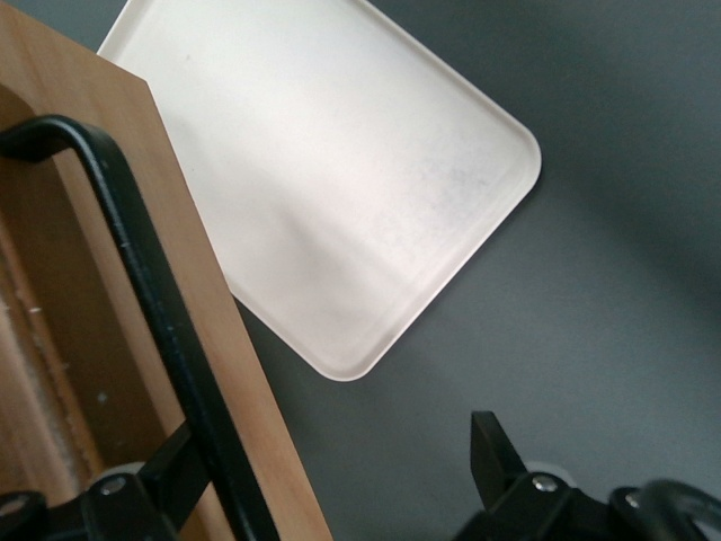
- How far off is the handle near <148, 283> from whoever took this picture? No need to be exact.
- 12 cm
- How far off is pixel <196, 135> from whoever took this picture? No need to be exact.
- 41 cm
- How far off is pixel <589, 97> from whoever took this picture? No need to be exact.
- 34 cm
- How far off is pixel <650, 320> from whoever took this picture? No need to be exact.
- 35 cm
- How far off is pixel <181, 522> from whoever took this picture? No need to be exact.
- 11 cm
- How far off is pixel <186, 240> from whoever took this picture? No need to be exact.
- 20 cm
